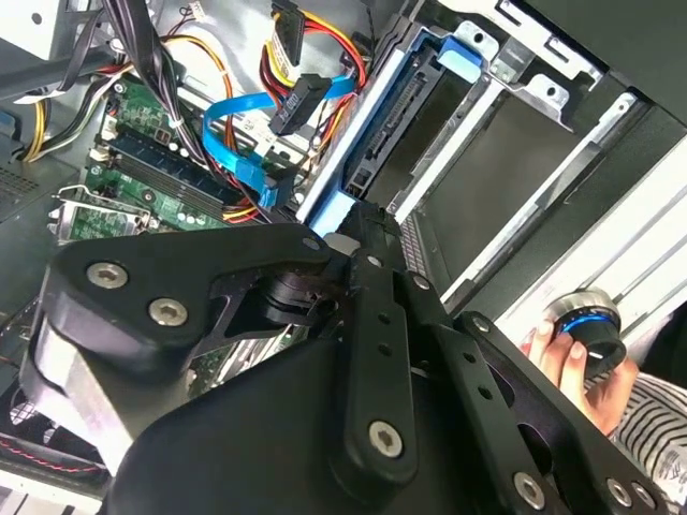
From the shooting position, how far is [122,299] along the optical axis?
6.8 cm

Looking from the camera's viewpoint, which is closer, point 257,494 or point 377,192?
point 257,494

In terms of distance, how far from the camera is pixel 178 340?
6.7cm

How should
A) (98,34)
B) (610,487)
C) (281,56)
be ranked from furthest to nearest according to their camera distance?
(98,34), (281,56), (610,487)

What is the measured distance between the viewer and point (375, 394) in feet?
0.229

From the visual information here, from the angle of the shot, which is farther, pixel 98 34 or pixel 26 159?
pixel 26 159

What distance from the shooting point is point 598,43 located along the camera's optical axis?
0.141 metres

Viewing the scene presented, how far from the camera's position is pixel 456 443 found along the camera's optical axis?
0.253ft

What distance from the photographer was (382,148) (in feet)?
0.603

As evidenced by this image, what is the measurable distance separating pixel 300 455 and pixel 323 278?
56 millimetres

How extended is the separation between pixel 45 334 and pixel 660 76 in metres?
0.191

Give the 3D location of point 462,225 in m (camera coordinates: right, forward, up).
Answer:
(0.076, 0.270, 0.019)

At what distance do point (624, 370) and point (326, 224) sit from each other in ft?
1.180

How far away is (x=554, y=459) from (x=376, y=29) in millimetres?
283

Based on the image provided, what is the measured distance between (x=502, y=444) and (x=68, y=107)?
0.371 metres

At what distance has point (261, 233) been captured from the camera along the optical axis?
0.345 feet

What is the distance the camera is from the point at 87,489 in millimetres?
302

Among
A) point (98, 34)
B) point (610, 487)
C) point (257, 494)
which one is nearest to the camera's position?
point (257, 494)

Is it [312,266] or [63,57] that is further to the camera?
[63,57]

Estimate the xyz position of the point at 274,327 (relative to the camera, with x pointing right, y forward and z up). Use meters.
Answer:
(-0.017, 0.108, -0.018)

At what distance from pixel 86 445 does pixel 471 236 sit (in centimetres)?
31.9

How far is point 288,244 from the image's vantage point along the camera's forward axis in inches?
4.24

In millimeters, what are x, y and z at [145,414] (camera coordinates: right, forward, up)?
(-30, 64, -24)
